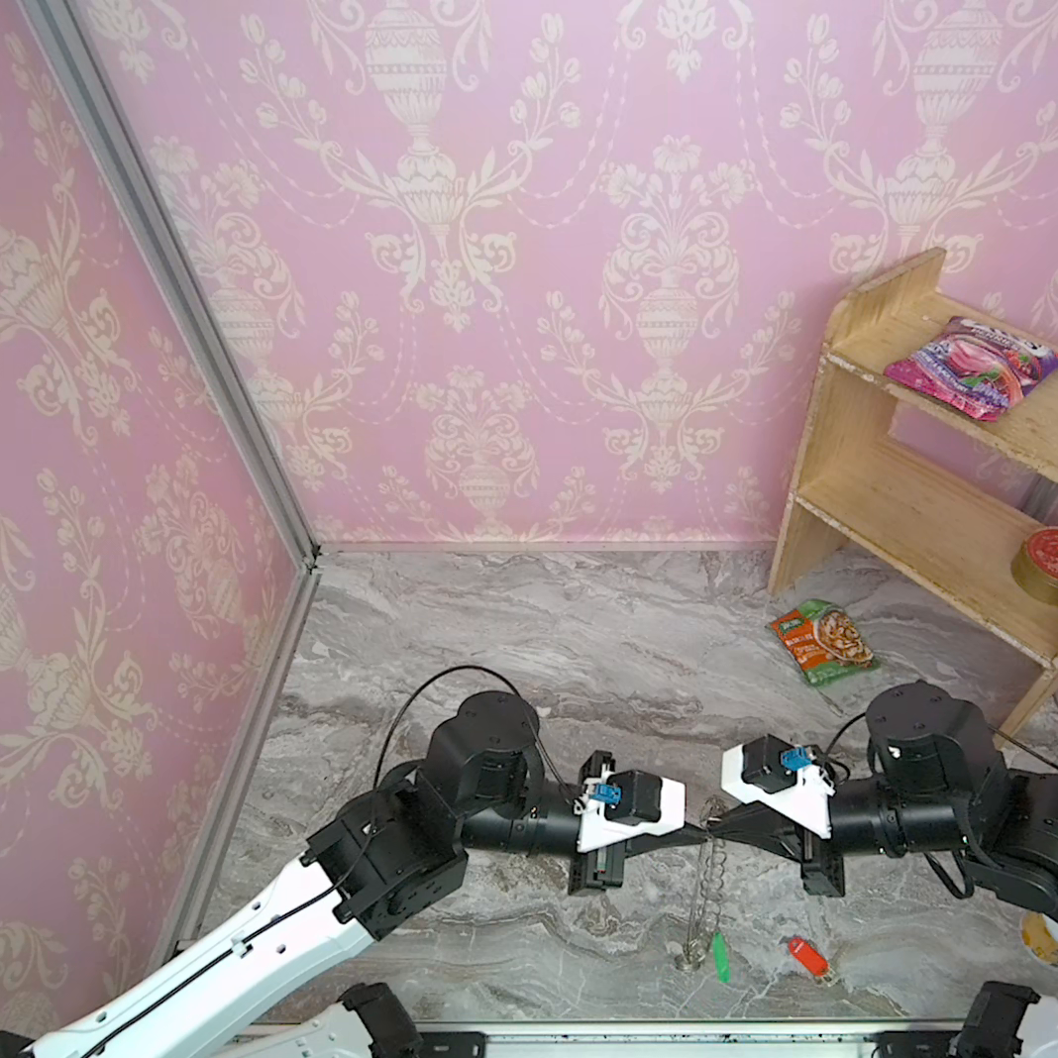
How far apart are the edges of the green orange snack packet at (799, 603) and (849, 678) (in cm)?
14.4
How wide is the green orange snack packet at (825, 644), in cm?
12.7
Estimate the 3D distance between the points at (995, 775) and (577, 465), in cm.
80.9
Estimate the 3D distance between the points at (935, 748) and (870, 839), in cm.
9.9
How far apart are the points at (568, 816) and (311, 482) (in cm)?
87.0
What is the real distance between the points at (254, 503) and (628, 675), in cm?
63.5
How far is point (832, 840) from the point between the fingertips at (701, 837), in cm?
10.3
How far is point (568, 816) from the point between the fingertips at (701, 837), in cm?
11.9
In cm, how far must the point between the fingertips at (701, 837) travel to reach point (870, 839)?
13.0
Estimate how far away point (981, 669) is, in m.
1.07
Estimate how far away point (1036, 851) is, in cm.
44.8
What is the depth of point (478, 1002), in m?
0.80
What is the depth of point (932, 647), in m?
1.10
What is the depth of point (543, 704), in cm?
104.1
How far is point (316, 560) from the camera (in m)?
1.26
